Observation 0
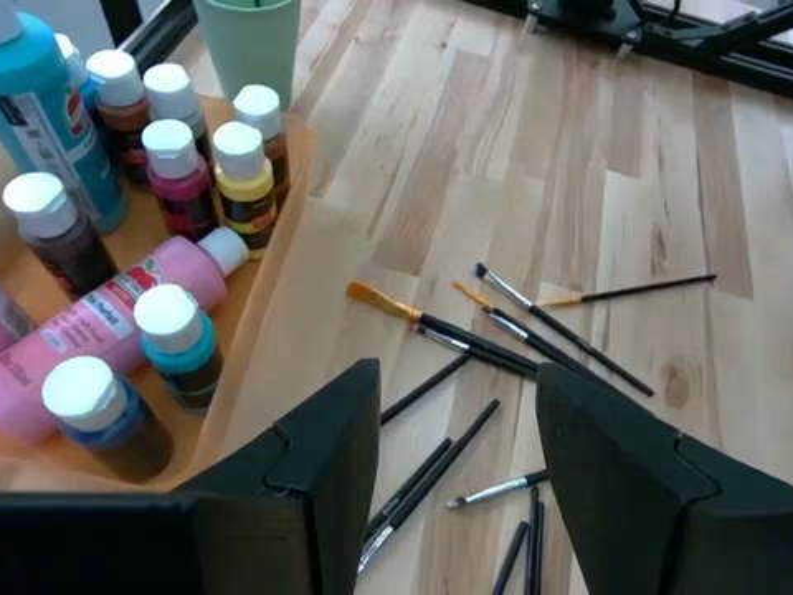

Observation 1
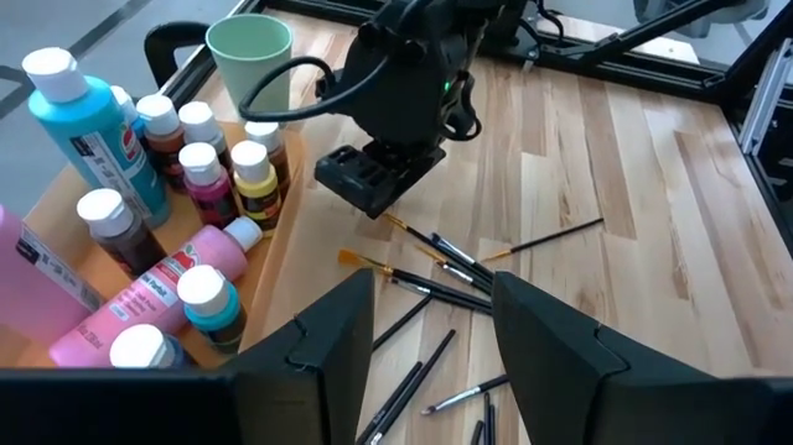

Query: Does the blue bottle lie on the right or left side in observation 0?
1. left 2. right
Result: 1
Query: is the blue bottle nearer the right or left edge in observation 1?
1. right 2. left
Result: 2
